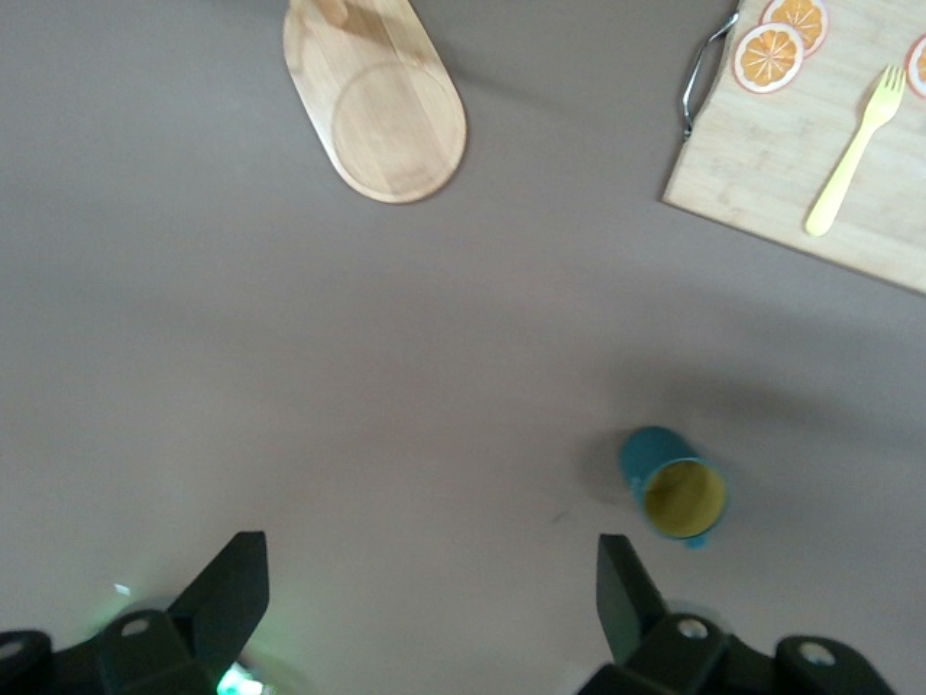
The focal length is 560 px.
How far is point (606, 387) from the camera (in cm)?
59.3
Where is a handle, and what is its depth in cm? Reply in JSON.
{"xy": [825, 210], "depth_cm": 53.1}
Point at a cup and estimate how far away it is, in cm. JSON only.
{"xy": [696, 507], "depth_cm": 50.9}
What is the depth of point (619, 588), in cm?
12.8
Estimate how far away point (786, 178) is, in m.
0.53
